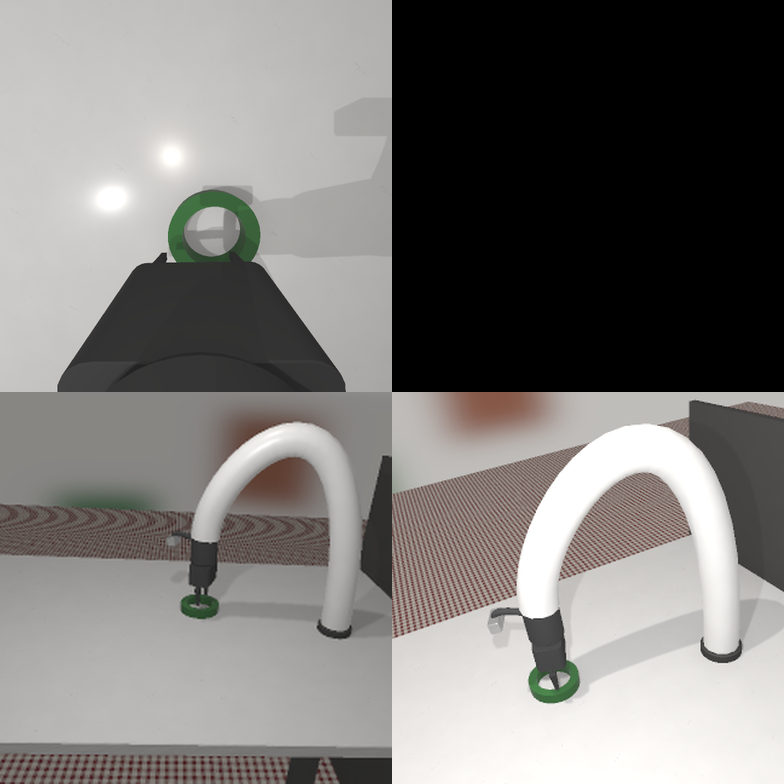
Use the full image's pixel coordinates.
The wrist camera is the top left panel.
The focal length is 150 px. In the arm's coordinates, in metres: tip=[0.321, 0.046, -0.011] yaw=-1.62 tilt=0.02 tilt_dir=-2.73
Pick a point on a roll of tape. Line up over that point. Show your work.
Roll of tape: pixel (217, 199)
Where the gripper would land: (197, 238)
Offset right in the image: about 0.024 m
Offset up in the image: about 0.057 m
Image right, in the arm's axes = (cos(yaw), sin(yaw)) = (cos(-1.62), sin(-1.62)) = (-0.049, -0.999)
Image up, in the arm's axes = (-sin(yaw), cos(yaw)) = (0.999, -0.049)
Move = offset right * image right + offset up * image up = 0.024 * (-0.049, -0.999) + 0.057 * (0.999, -0.049) = (0.056, -0.027) m
New position = tip + move = (0.321, 0.046) + (0.056, -0.027) = (0.377, 0.019) m
Distance to move = sqrt(0.056^2 + (-0.027)^2) = 0.062 m
Lined up before moving (within 0.02 m)? 0.062 >= 0.02, so no
